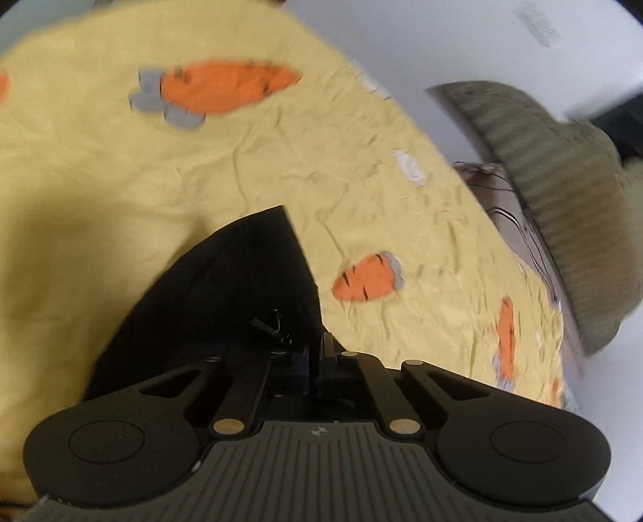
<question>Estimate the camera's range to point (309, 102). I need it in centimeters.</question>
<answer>34.3</answer>
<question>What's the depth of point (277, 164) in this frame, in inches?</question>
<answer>10.8</answer>
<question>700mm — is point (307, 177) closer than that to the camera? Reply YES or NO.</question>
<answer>YES</answer>
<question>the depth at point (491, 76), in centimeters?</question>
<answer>84.5</answer>
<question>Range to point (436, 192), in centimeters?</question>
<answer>46.9</answer>
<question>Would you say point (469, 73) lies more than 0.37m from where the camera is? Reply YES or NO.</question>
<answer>YES</answer>
